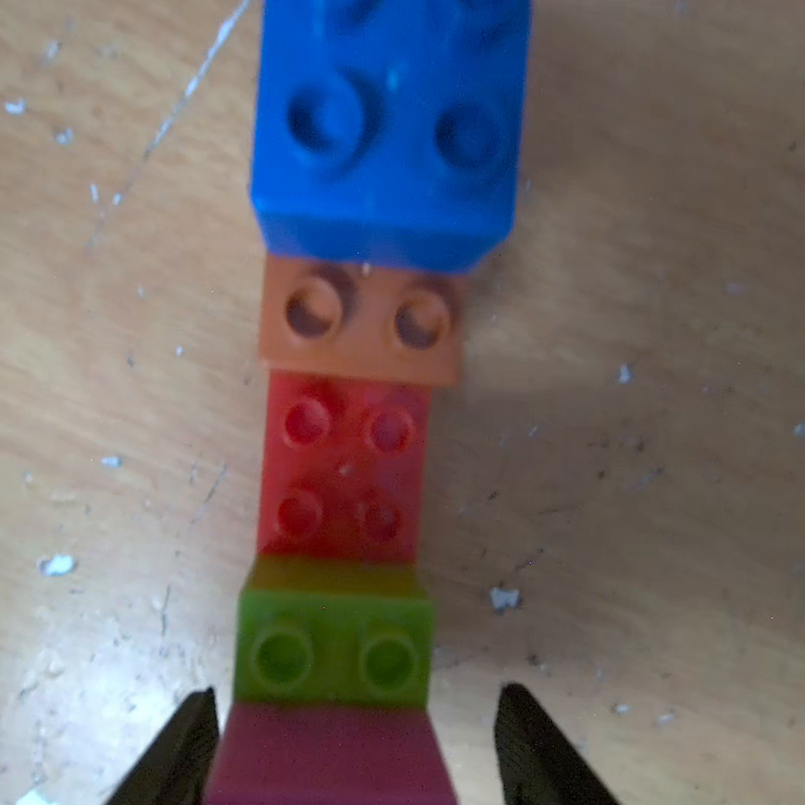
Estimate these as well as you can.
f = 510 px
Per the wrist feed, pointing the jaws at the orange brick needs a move up.
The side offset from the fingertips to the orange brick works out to 0.2 inches right.
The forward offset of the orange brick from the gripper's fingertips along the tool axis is 0.9 inches.
